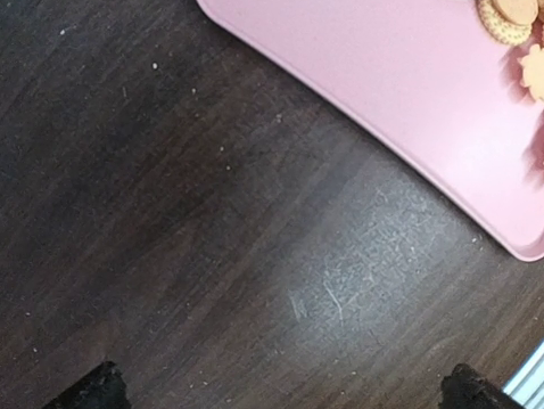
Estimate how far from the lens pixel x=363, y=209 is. Maybe 0.221 m.
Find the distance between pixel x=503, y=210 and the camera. Estimated at 0.231 m.
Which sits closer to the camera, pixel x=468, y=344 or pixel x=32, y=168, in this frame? Pixel x=32, y=168, it seems.
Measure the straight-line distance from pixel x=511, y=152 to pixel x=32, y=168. Roughly 0.309 m in a straight line.
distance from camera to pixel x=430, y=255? Approximately 0.231 m.
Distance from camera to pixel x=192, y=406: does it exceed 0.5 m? no
